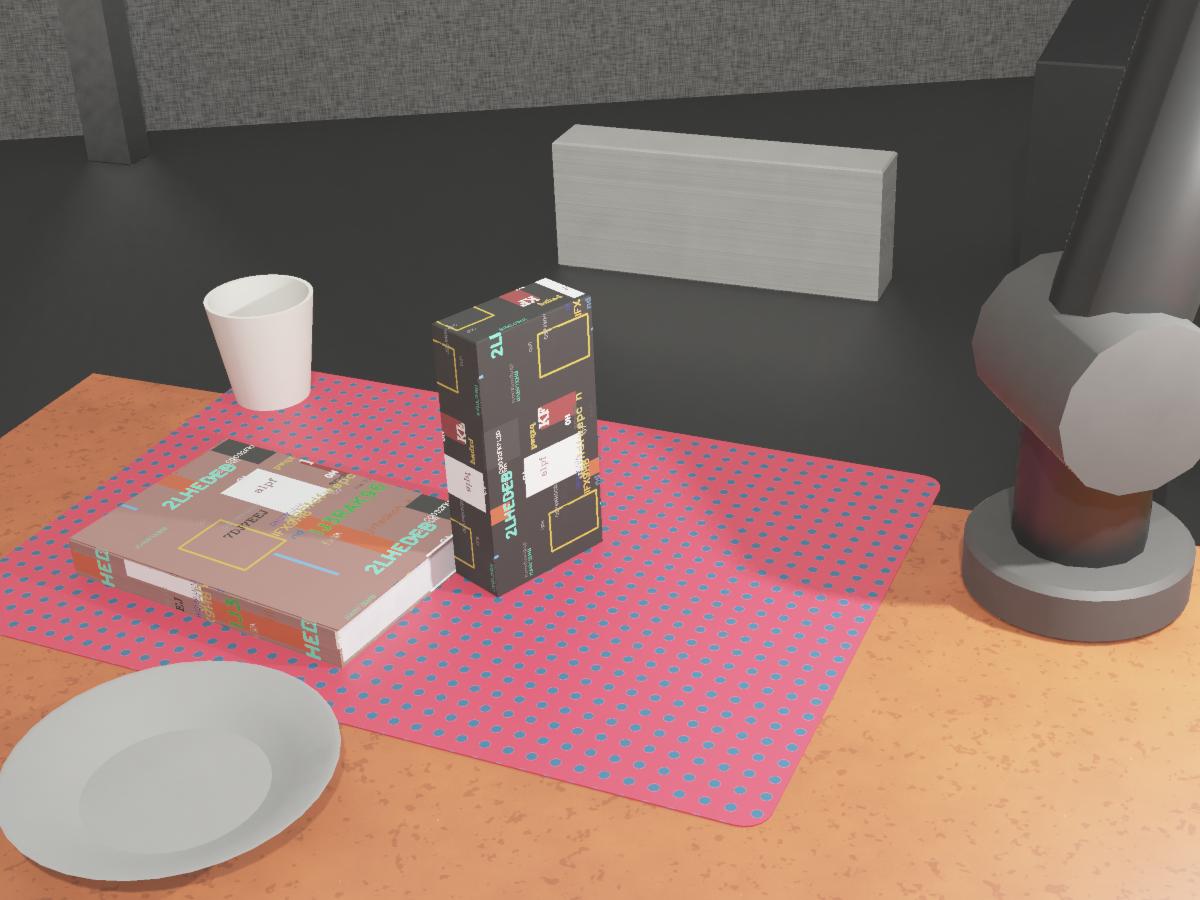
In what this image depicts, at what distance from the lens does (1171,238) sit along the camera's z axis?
869mm

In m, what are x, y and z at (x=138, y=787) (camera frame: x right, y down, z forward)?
(-0.238, 0.174, 0.874)

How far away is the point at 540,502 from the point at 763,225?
7.711 ft

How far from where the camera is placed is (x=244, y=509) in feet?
3.517

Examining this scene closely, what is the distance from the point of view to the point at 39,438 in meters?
1.227

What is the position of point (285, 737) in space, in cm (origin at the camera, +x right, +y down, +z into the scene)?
(-16.6, 15.2, 89.6)

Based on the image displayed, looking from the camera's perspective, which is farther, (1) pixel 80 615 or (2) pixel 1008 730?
(1) pixel 80 615

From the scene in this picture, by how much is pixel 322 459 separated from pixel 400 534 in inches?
6.49

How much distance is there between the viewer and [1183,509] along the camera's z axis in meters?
2.571

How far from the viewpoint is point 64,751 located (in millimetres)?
889

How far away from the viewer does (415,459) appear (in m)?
1.174

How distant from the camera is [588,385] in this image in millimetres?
1011

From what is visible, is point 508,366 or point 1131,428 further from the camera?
point 508,366

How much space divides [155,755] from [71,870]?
107mm

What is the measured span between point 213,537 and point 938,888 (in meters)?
0.493

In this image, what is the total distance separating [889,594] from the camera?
1.007 metres

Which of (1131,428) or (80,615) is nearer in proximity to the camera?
(1131,428)
